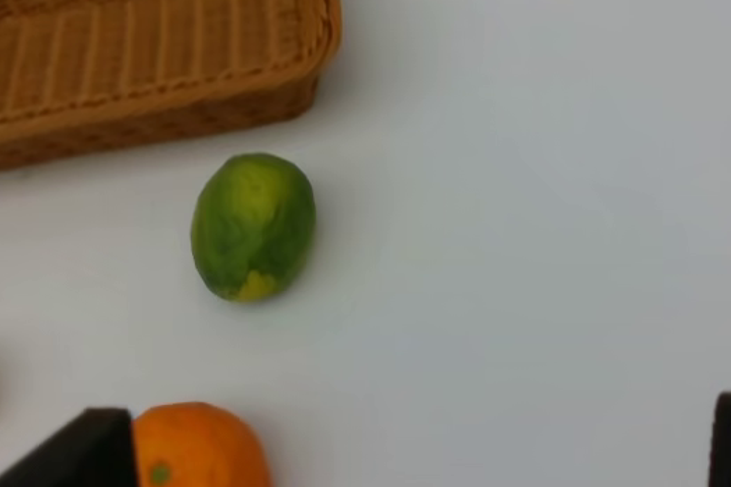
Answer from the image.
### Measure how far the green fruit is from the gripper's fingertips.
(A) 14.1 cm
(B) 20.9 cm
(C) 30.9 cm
C

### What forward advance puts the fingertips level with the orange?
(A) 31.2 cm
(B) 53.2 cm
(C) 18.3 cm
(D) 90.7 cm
C

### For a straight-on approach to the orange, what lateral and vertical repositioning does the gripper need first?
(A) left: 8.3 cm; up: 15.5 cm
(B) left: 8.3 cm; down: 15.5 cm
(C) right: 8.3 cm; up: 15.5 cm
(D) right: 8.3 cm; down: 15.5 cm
B

